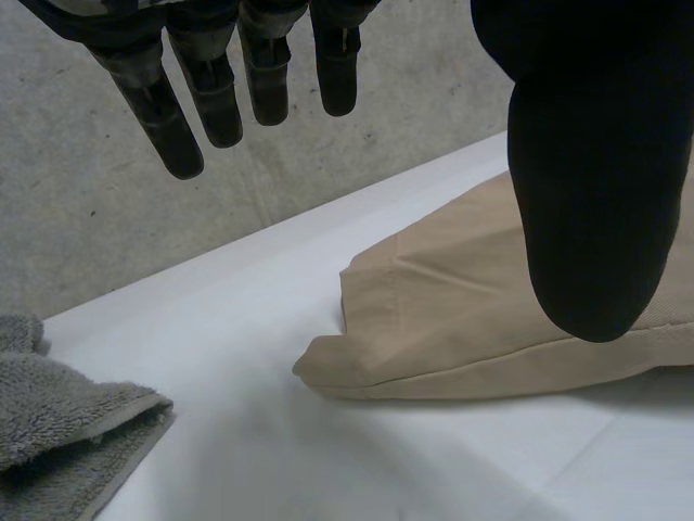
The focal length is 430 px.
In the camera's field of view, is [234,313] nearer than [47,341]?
Yes

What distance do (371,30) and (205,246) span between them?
42.7cm

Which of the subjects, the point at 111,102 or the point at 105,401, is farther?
the point at 111,102

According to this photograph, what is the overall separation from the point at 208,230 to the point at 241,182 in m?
0.083

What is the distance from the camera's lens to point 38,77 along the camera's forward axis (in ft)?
1.568

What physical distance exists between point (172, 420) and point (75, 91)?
1.502 ft

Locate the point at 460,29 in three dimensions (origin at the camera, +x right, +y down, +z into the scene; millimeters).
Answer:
(202, -422, 761)

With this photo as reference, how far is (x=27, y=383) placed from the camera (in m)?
0.211

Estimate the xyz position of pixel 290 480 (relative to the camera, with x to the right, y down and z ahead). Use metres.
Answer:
(-0.023, 0.084, 0.165)

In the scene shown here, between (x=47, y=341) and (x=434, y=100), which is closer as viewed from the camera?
(x=47, y=341)

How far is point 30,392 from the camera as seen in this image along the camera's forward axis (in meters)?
0.203

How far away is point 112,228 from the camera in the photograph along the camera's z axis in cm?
54.0

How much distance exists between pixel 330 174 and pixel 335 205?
0.072m

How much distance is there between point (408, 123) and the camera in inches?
29.11

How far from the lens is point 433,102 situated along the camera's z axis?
758 mm

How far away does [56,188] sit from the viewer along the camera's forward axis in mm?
504

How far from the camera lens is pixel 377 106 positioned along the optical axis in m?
0.703

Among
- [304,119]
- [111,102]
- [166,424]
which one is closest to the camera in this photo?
[166,424]

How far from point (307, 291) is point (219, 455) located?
16.6cm

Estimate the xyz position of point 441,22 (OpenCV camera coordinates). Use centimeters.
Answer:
(16.4, -42.3, 73.9)

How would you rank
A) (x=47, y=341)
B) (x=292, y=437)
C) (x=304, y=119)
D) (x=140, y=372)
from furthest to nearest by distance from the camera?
(x=304, y=119), (x=47, y=341), (x=140, y=372), (x=292, y=437)

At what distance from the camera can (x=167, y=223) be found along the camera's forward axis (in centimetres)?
57.2

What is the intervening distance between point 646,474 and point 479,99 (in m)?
0.789
